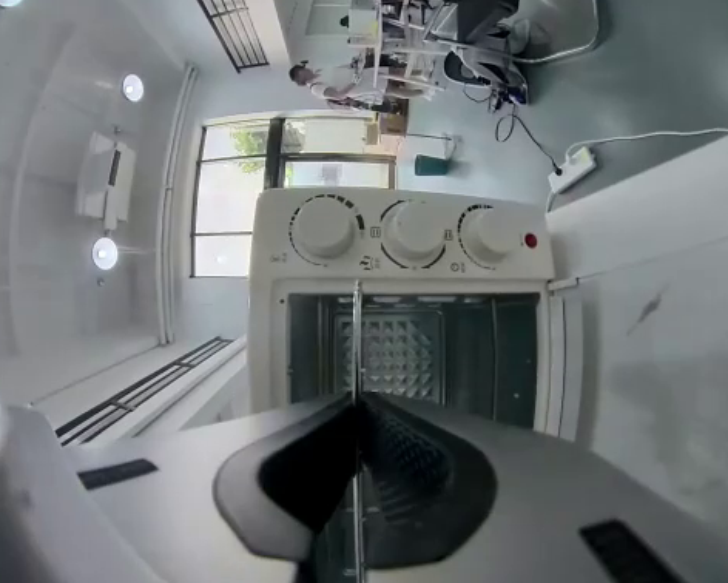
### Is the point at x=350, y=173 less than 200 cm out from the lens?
no

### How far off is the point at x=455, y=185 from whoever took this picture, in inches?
76.5

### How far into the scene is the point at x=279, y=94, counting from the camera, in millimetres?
3670

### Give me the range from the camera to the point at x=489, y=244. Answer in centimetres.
15.7

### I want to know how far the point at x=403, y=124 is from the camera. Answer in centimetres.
344.0

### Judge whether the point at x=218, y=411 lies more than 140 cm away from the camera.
yes

